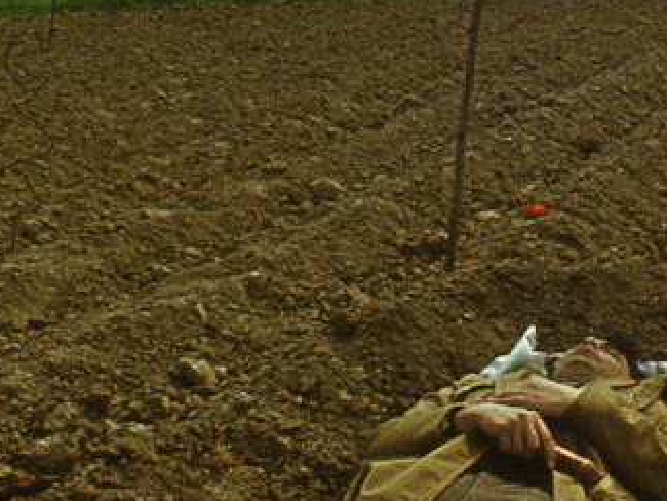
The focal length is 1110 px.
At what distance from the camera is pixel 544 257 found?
6.09 metres

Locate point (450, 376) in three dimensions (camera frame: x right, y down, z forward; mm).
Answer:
(528, 571, 5013)

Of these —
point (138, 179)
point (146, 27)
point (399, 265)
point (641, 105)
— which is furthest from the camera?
point (146, 27)

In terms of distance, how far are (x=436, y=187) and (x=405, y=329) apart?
269 cm

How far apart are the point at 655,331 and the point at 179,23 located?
1407 centimetres

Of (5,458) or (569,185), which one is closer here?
(5,458)

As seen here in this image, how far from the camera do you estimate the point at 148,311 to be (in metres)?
5.60

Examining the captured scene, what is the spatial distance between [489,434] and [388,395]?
4.66 ft

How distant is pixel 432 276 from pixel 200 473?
2.32 metres

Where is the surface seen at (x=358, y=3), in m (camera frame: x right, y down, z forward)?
(0.46, -4.55, 20.62)

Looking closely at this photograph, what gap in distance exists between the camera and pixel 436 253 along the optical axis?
6594 mm

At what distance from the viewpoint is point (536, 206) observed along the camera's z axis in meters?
7.15

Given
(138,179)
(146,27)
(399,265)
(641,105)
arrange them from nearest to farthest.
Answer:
(399,265) → (138,179) → (641,105) → (146,27)

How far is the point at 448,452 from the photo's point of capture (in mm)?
3449

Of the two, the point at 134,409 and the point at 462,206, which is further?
the point at 462,206

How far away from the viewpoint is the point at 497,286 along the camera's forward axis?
557 cm

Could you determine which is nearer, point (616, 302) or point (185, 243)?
point (616, 302)

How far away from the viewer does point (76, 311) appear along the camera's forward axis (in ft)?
20.1

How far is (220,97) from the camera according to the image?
11.1 metres

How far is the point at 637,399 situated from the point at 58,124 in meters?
7.37

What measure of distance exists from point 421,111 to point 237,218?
136 inches

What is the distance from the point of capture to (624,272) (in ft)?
18.3

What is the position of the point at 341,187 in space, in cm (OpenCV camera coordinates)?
(6, -45, 800)
